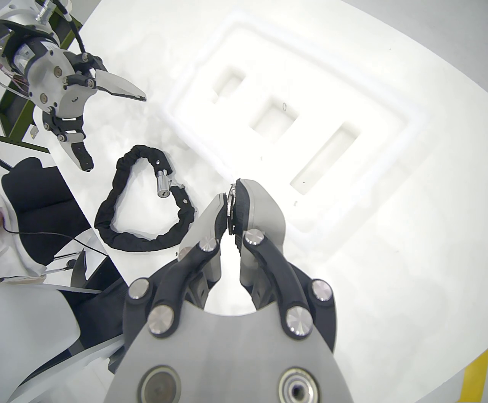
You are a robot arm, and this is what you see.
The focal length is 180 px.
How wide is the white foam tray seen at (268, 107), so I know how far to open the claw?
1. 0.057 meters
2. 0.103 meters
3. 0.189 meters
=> 3
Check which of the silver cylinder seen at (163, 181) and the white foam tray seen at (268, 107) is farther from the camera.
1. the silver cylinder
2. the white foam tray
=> 1
